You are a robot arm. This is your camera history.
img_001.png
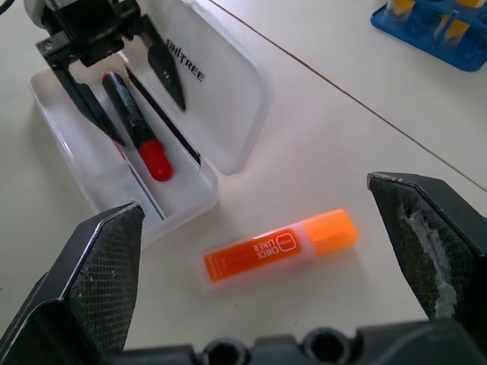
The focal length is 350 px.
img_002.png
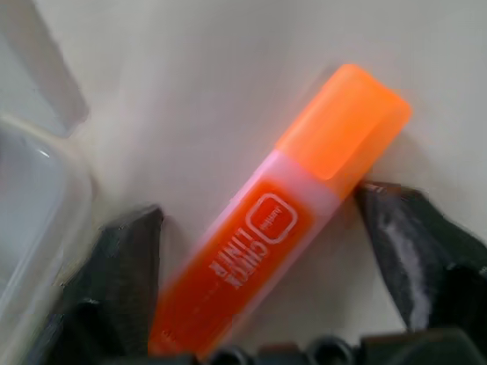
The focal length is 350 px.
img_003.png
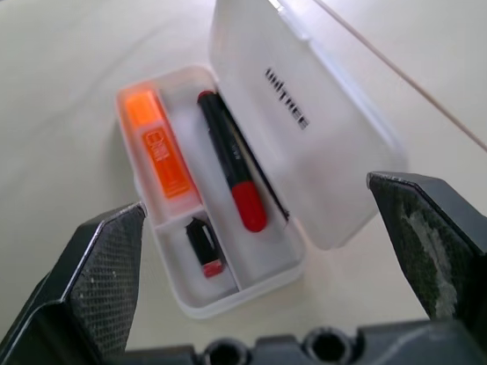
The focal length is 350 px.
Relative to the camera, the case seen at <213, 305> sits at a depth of 20 cm.
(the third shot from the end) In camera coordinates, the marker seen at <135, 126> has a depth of 27 cm.
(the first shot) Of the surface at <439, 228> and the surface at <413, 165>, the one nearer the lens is the surface at <439, 228>.
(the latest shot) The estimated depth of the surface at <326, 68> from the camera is 18 cm.
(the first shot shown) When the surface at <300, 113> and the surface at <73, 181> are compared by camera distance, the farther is the surface at <300, 113>.
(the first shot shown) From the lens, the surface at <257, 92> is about 21 cm away.
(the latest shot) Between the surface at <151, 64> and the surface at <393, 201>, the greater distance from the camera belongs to the surface at <151, 64>.
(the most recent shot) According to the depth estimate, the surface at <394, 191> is 9 cm from the camera.
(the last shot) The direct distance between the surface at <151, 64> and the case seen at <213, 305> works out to 22 cm.
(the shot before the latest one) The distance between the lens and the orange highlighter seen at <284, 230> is 9 cm.
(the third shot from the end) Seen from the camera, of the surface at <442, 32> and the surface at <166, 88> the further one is the surface at <442, 32>.
